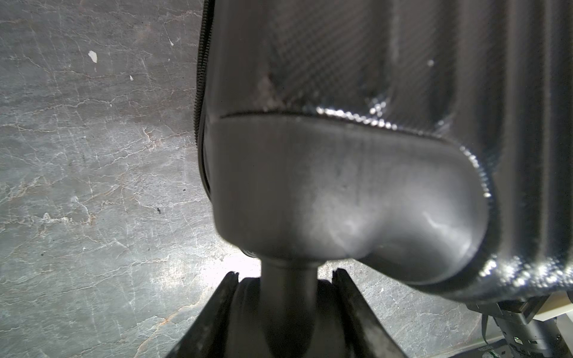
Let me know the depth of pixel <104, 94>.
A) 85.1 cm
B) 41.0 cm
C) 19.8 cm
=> C) 19.8 cm
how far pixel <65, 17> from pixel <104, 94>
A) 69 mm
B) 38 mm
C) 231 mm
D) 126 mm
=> A) 69 mm
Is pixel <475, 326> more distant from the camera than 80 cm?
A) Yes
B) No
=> B) No
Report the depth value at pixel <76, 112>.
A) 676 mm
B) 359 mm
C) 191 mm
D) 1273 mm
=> C) 191 mm
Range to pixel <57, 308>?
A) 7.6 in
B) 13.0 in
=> A) 7.6 in
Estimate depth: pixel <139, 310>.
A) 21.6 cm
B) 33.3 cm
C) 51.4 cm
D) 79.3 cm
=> A) 21.6 cm
